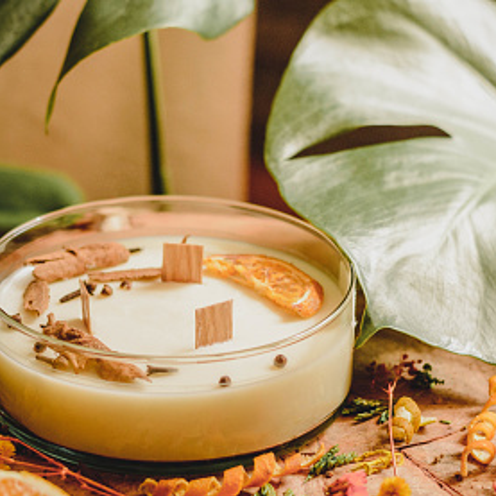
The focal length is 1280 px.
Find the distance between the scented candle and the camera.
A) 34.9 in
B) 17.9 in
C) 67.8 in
B) 17.9 in
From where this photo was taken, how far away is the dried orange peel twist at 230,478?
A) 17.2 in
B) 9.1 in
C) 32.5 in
A) 17.2 in
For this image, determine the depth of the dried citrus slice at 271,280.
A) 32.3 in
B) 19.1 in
B) 19.1 in
